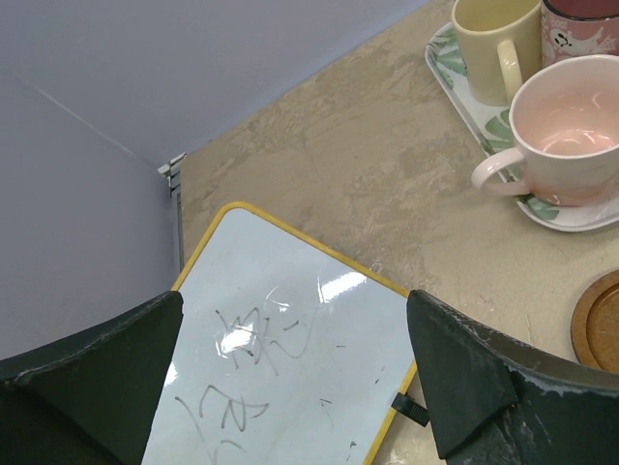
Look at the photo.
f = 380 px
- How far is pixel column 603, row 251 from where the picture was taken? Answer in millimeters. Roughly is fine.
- About 302 millimetres.
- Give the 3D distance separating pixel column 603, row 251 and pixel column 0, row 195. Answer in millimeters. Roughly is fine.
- About 584 millimetres.
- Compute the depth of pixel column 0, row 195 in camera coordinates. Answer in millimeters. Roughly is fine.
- About 401 millimetres.
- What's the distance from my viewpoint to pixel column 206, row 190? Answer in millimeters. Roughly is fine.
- About 579 millimetres.
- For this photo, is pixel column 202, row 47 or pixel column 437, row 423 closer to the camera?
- Pixel column 437, row 423.
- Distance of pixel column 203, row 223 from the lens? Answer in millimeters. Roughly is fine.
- About 552 millimetres.
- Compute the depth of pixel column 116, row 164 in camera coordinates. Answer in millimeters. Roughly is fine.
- About 589 millimetres.
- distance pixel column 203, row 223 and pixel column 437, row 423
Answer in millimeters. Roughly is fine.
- About 488 millimetres.
